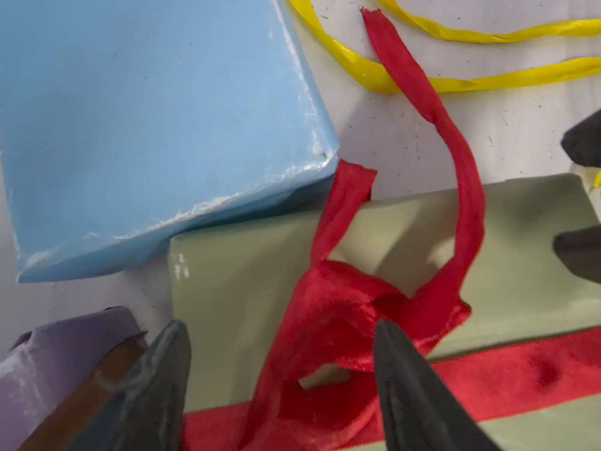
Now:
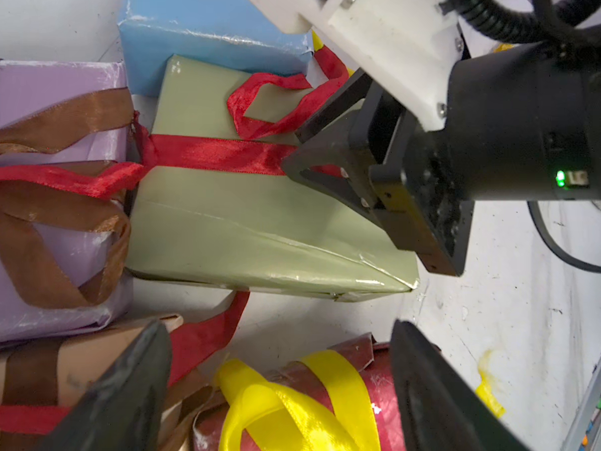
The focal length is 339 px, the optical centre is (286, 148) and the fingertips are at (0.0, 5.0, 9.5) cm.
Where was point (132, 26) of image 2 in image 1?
[38, 271]
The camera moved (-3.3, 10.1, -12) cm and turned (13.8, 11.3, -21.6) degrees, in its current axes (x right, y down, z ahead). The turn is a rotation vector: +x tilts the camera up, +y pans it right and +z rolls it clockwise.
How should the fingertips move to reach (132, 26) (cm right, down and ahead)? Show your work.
Same point in image 1: (38, 271)
Lens distortion: small
Corrected for the turn = (38, 271) rotated by (-13.8, -11.3, 21.6) degrees = (-177, 257)
Disparity in x = -177 - 132 = -309 px
Pixels from centre = -177 - 286 = -463 px
Depth = (focal length * move right - pixels from centre * move ahead) / disparity = (339 * (-3.3) - (-463) * (-12)) / (-309) = (-1118.7 - 5556) / (-309) = -6674.7 / (-309) = 21.6 cm
Right of the camera ≈ -9.8 cm
Down from the camera ≈ -7.3 cm
From the fingertips = (right, down, depth) - fingertips = (-9.8, -7.3, 21.6) - (0.0, 5.0, 9.5) = (-9.8, -12.3, 12.1) cm
If I closed now, would that point be between the fingertips? no
